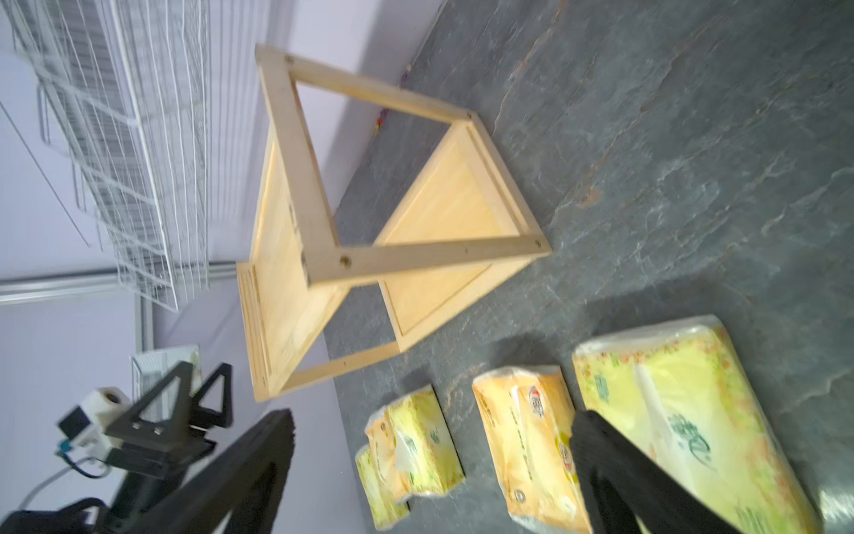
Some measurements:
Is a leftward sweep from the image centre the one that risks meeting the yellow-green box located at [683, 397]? no
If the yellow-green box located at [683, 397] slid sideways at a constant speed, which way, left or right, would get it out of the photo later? left
